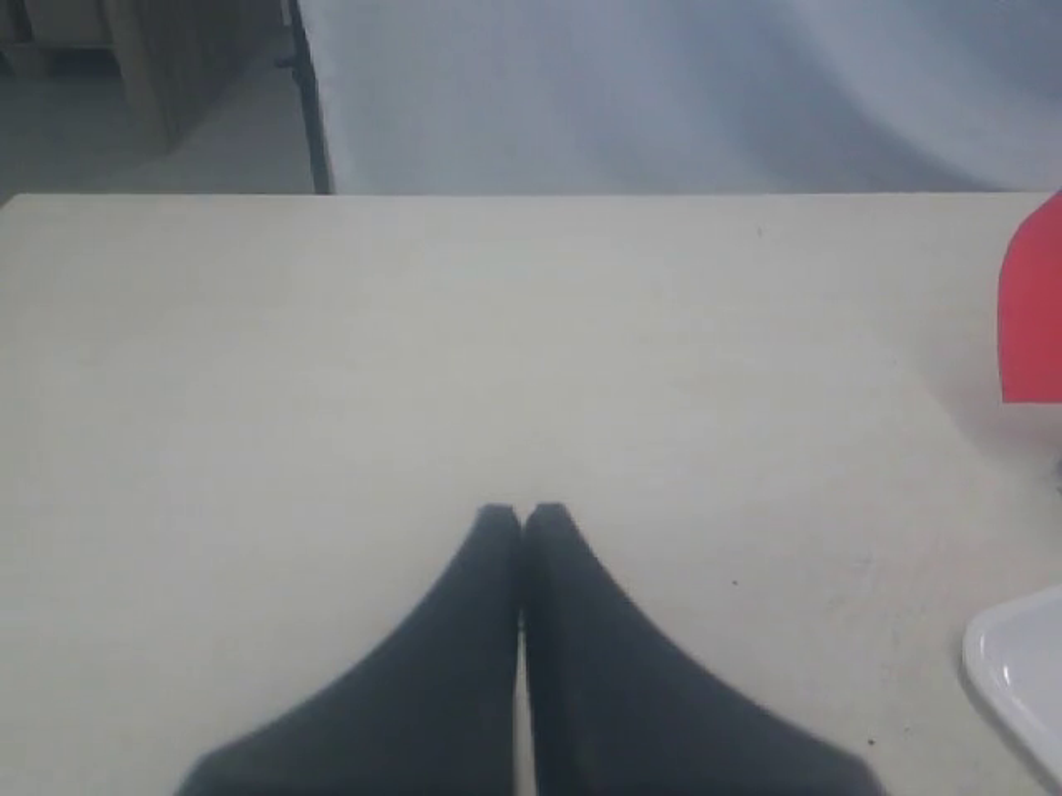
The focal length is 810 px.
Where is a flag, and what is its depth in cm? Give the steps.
Position in the image: (1039, 325)
Endpoints: (1029, 216), (1029, 402)
Size in the image = 402 - 216 = 186 px
Real size ≈ 8.6 cm
Depth = focal length * real size / size in the image = 810 * 8.6 / 186 = 37.5 cm
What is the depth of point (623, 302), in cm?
52.7
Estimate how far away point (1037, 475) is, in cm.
39.5
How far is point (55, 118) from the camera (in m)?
2.56
